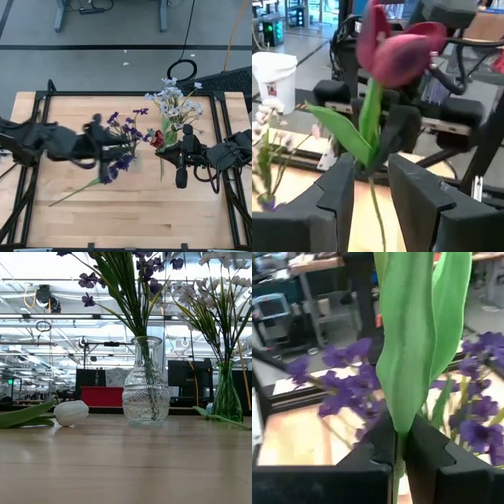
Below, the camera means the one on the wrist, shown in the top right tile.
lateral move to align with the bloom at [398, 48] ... Right by 2.7 centimetres.
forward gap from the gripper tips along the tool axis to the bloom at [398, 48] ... 9.0 centimetres.
